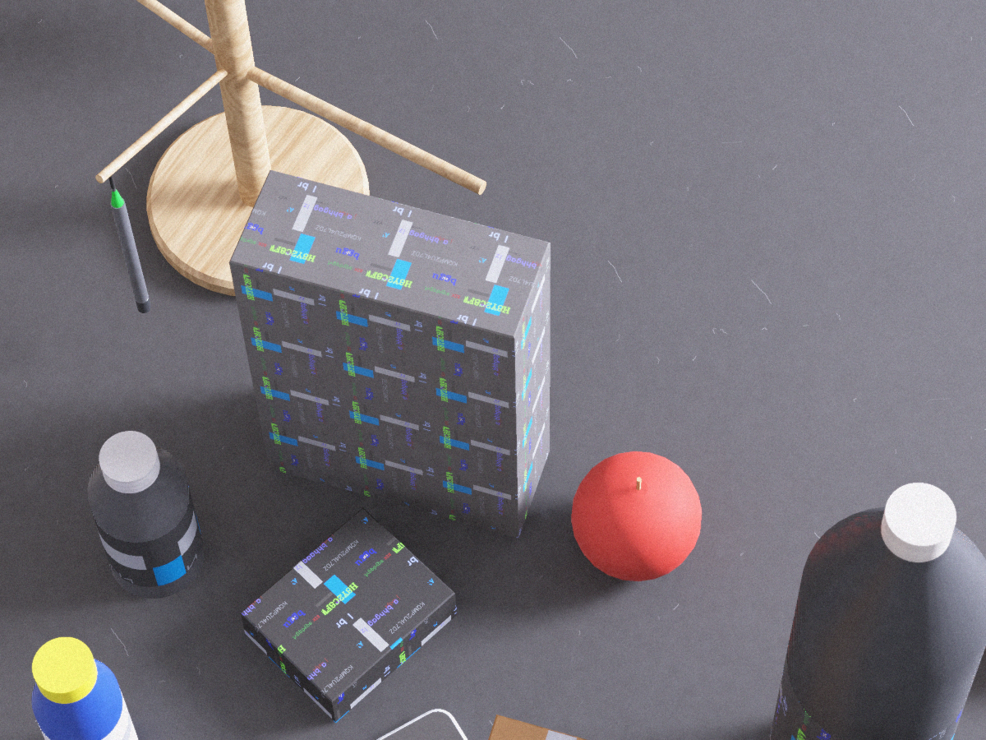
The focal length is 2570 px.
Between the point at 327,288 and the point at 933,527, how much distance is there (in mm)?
338

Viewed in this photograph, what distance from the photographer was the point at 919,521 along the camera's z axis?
1.089 metres

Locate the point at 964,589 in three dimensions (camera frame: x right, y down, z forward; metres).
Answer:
(0.206, 0.096, 1.124)

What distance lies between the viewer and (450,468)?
4.552ft

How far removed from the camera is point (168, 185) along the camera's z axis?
1543 millimetres

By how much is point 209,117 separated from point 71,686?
0.442 meters

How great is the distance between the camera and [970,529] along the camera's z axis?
1.434 m

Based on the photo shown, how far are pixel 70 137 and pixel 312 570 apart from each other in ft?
1.152

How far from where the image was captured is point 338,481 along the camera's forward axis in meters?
1.445

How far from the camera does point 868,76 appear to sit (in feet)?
5.224

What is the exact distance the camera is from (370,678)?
4.514 feet

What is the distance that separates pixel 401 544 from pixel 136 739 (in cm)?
17.7

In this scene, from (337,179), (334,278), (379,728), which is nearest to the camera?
(334,278)

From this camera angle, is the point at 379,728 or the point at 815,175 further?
the point at 815,175

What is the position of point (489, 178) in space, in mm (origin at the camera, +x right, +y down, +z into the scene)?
(-2, -116, 1559)

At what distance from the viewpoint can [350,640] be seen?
137.4cm

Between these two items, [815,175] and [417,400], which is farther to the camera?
[815,175]
